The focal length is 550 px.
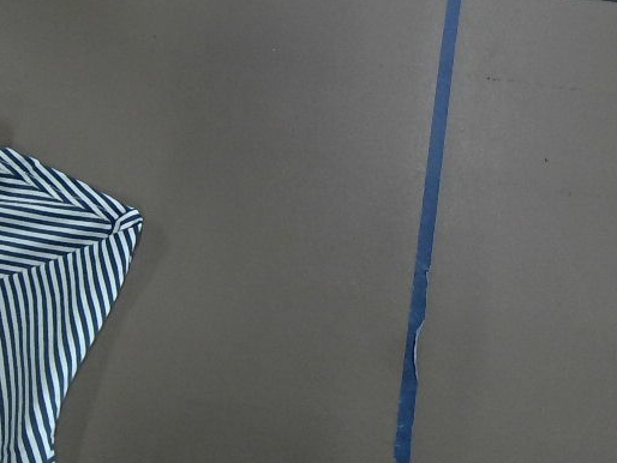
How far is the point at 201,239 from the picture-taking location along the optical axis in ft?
1.21

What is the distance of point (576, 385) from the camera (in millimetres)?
331

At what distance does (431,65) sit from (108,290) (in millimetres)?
269

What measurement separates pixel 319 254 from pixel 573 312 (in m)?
0.17

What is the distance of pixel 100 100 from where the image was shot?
15.77 inches

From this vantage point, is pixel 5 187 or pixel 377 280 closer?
pixel 377 280

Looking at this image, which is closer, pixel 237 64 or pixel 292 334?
pixel 292 334

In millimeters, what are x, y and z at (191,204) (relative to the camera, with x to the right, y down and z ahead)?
(-78, -18, 376)

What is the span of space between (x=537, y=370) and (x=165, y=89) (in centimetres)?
31.3

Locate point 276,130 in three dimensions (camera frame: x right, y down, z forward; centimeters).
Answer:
(-2.2, -7.1, 38.7)

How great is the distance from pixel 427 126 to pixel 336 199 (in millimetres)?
83

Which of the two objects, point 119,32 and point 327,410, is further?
point 119,32

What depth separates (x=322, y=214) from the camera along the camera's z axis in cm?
36.9

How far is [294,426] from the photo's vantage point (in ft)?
1.09

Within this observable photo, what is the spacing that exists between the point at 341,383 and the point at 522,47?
10.66 inches

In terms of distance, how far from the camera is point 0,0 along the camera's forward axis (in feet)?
1.40

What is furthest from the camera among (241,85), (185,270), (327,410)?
(241,85)

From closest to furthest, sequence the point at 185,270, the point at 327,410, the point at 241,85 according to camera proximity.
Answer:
the point at 327,410
the point at 185,270
the point at 241,85

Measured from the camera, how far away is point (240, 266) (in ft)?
1.19

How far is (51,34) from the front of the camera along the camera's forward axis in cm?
41.6

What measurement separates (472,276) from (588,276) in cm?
7.5

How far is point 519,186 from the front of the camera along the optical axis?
1.205ft

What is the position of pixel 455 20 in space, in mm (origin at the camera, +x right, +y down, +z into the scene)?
(109, -156, 404)
